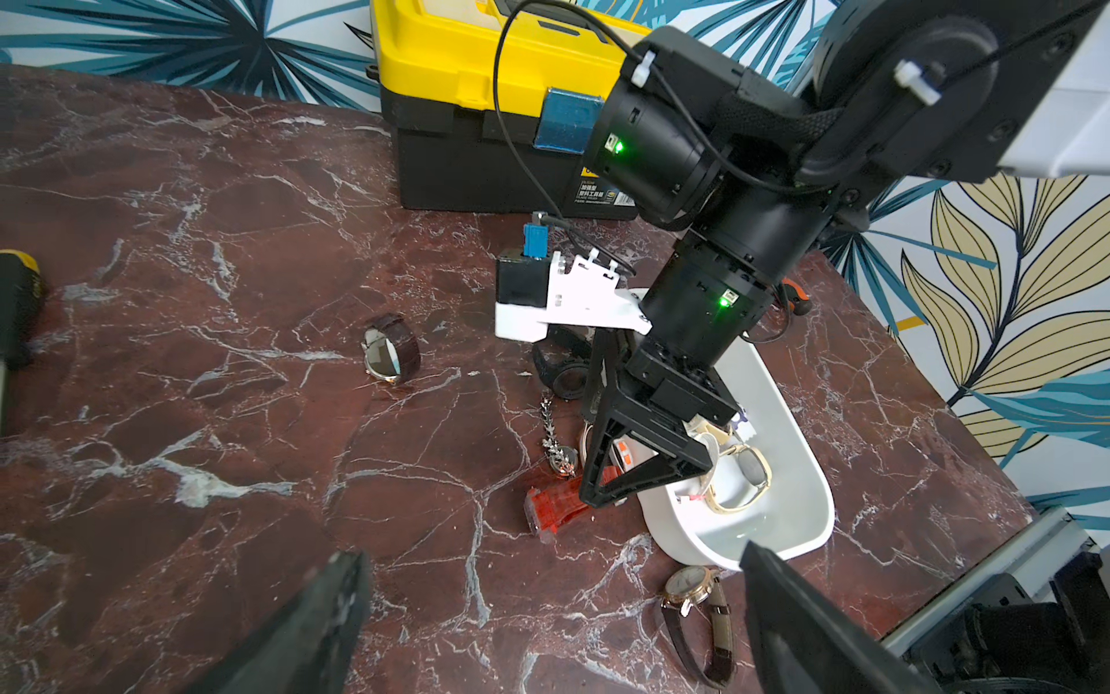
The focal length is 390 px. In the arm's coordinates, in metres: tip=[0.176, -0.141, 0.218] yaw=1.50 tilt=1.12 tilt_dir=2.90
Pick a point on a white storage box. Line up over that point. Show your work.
White storage box: at (799, 445)
Where the gripper would land: (448, 616)
Error right in the image ≈ 0.293 m
Error up in the image ≈ 0.125 m
Image right, in the arm's axes = (cos(yaw), sin(yaw)) = (cos(1.50), sin(1.50)) = (0.071, 0.997)
Image up, in the arm's axes = (-sin(yaw), cos(yaw)) = (-0.997, 0.071)
Move = error right × image right + error up × image up = 0.293 × (0.071, 0.997) + 0.125 × (-0.997, 0.071) = (-0.104, 0.301) m
Goal = tip + move = (0.176, -0.141) + (-0.104, 0.301) = (0.072, 0.160) m
Length of the move = √((-0.104)² + 0.301²) = 0.318 m
Already lined up (within 0.02 m)? 0.318 ≥ 0.02, so no
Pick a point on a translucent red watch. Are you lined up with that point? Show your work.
Translucent red watch: at (555, 508)
Where the gripper would land: (448, 616)
Error right in the image ≈ 0.062 m
Error up in the image ≈ 0.060 m
Image right, in the arm's axes = (cos(yaw), sin(yaw)) = (cos(1.50), sin(1.50)) = (0.071, 0.997)
Image up, in the arm's axes = (-sin(yaw), cos(yaw)) = (-0.997, 0.071)
Move = error right × image right + error up × image up = 0.062 × (0.071, 0.997) + 0.060 × (-0.997, 0.071) = (-0.055, 0.066) m
Goal = tip + move = (0.176, -0.141) + (-0.055, 0.066) = (0.121, -0.075) m
Length of the move = √((-0.055)² + 0.066²) = 0.086 m
Lined up (within 0.02 m)? 0.086 ≥ 0.02, so no
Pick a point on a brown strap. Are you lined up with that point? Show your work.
Brown strap: at (689, 592)
Where the gripper would land: (448, 616)
Error right in the image ≈ 0.168 m
Error up in the image ≈ 0.014 m
Image right, in the arm's axes = (cos(yaw), sin(yaw)) = (cos(1.50), sin(1.50)) = (0.071, 0.997)
Image up, in the arm's axes = (-sin(yaw), cos(yaw)) = (-0.997, 0.071)
Move = error right × image right + error up × image up = 0.168 × (0.071, 0.997) + 0.014 × (-0.997, 0.071) = (-0.002, 0.168) m
Goal = tip + move = (0.176, -0.141) + (-0.002, 0.168) = (0.174, 0.027) m
Length of the move = √((-0.002)² + 0.168²) = 0.168 m
Lined up (within 0.02 m)? 0.168 ≥ 0.02, so no
